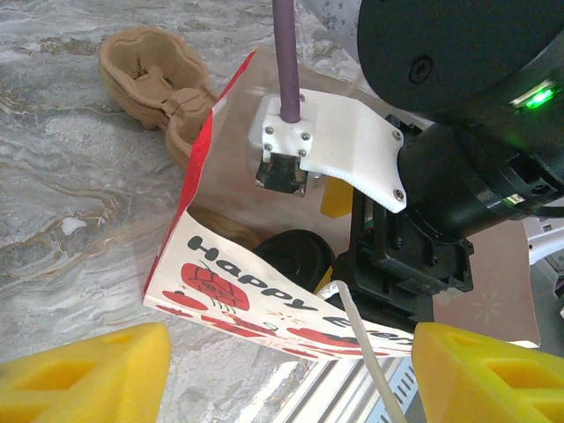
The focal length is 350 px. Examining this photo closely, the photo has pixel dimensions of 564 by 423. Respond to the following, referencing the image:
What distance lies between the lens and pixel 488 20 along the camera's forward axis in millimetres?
75

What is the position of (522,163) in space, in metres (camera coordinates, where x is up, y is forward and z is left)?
(0.018, 0.129, -0.089)

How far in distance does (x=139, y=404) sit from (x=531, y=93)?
116mm

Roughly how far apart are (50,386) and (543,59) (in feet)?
0.399

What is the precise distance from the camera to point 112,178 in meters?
0.391

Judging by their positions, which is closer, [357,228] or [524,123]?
[524,123]

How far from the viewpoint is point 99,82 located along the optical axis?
0.430 m

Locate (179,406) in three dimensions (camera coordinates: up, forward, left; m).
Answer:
(-0.189, 0.333, 0.104)

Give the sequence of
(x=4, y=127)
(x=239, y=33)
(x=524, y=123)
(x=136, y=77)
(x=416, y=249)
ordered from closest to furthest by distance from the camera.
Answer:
(x=524, y=123) < (x=416, y=249) < (x=4, y=127) < (x=136, y=77) < (x=239, y=33)

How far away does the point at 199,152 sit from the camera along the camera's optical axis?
6.34 inches

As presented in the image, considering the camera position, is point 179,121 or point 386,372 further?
point 386,372

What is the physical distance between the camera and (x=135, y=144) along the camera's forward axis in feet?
1.375

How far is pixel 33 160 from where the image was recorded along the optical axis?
36.2cm

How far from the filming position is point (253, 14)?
1.995 feet

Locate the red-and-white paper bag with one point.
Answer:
[225,295]

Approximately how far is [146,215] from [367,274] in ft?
0.994

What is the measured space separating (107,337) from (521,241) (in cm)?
25.2

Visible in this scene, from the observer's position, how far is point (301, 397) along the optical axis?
387 millimetres
